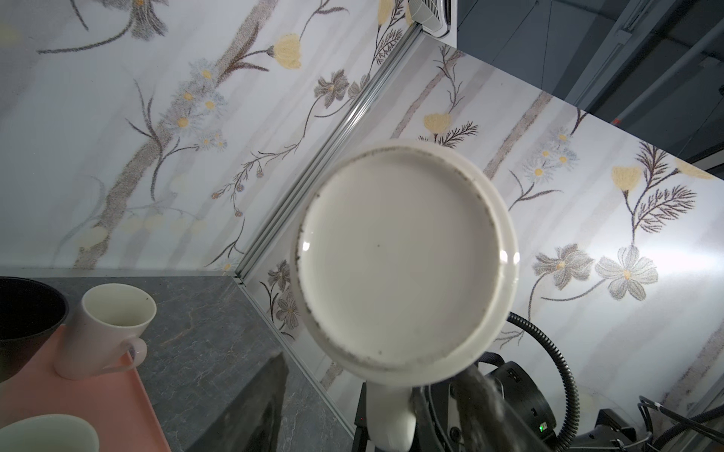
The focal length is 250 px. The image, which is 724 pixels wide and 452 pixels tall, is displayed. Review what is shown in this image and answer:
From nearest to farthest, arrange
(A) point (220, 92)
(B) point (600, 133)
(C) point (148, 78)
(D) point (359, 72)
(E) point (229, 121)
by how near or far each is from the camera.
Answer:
(C) point (148, 78), (A) point (220, 92), (E) point (229, 121), (B) point (600, 133), (D) point (359, 72)

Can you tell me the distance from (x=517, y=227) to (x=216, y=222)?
0.795 metres

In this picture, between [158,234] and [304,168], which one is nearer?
[158,234]

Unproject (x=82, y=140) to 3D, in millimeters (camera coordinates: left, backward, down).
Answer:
(461, -403, -124)

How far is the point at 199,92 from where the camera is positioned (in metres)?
0.488

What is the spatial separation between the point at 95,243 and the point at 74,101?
0.256m

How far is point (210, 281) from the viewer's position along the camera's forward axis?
684mm

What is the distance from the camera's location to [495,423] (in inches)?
2.52

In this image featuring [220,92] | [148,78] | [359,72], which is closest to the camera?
[148,78]

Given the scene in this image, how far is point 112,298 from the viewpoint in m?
0.365

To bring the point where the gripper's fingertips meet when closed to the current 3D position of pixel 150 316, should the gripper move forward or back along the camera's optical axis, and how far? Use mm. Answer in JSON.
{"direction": "forward", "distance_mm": 278}

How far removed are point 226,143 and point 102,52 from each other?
23.4 cm

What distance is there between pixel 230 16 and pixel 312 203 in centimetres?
55.6

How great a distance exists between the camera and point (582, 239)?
596 mm

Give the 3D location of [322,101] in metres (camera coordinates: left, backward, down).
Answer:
(0.137, -0.727, -0.328)

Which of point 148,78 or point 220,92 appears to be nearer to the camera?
point 148,78

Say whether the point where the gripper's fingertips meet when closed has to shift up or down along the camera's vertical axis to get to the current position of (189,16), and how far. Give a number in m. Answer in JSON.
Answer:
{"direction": "up", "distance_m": 0.371}

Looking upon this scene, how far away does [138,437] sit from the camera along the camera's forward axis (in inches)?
13.24

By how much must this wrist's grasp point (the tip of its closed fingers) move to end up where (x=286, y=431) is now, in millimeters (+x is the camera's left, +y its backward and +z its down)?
(163, -395, 326)

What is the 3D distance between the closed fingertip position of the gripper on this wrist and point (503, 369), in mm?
219

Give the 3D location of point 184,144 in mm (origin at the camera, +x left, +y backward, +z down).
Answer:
(384, -521, -154)

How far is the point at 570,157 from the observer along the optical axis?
2.066 ft

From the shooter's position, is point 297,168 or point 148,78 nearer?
point 148,78

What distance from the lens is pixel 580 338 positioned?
0.568 metres

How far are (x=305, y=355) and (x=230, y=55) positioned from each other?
0.725m

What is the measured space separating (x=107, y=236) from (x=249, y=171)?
1.009ft

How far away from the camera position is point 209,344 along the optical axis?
52.6cm
